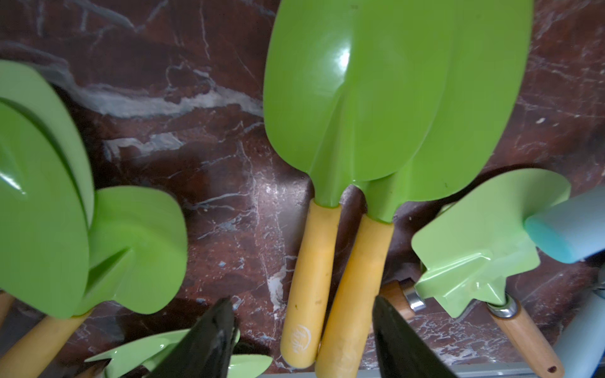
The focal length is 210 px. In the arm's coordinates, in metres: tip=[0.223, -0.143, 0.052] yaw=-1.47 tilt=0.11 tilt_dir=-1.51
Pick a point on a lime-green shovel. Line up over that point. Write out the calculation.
Lime-green shovel: pixel (494, 24)
Spot straight below the gripper: (296, 258)
Gap right in the picture ≈ 0.076 m
Gap up in the picture ≈ 0.103 m
Picture right, in the arm's axes = (cos(yaw), sin(yaw)) = (cos(-1.47), sin(-1.47)) = (0.101, -0.995)
Picture up, in the arm's axes = (-sin(yaw), cos(yaw)) = (0.995, 0.101)
Move = gap right * picture right + gap up * picture up = 0.076 * (0.101, -0.995) + 0.103 * (0.995, 0.101) = (0.110, -0.065) m
Target = tip + move = (0.223, -0.143) + (0.110, -0.065) = (0.333, -0.208) m
Distance to move = sqrt(0.110^2 + (-0.065)^2) = 0.128 m
Lined up already (within 0.02 m)? 0.128 >= 0.02, so no
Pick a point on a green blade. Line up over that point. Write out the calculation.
Green blade: pixel (475, 247)
Spot straight below the gripper: (296, 258)
Gap right in the picture ≈ 0.114 m
Gap up in the picture ≈ -0.006 m, after correcting for the viewing angle (in raw pixels, the point is above the landing spot)
Picture right, in the arm's axes = (cos(yaw), sin(yaw)) = (cos(-1.47), sin(-1.47)) = (0.101, -0.995)
Picture up, in the arm's axes = (-sin(yaw), cos(yaw)) = (0.995, 0.101)
Move = gap right * picture right + gap up * picture up = 0.114 * (0.101, -0.995) + (-0.006) * (0.995, 0.101) = (0.006, -0.114) m
Target = tip + move = (0.223, -0.143) + (0.006, -0.114) = (0.229, -0.257) m
Distance to move = sqrt(0.006^2 + (-0.114)^2) = 0.114 m
Lined up already (within 0.02 m)? 0.114 >= 0.02, so no
